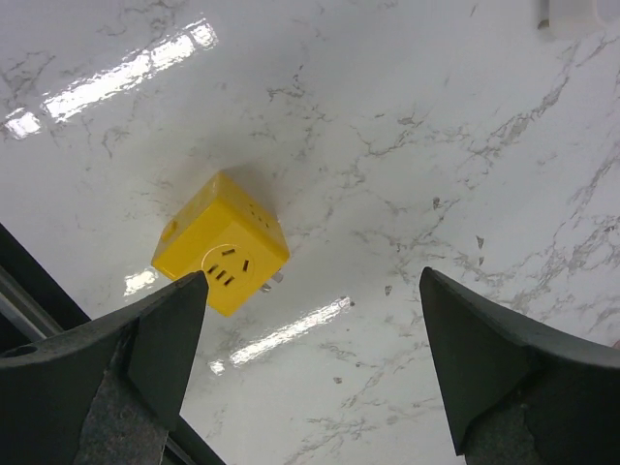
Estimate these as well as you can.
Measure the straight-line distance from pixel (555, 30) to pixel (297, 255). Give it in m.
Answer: 0.246 m
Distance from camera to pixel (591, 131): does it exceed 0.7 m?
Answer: no
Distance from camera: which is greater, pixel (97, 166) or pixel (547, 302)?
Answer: pixel (547, 302)
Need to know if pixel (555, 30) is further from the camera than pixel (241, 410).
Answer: no
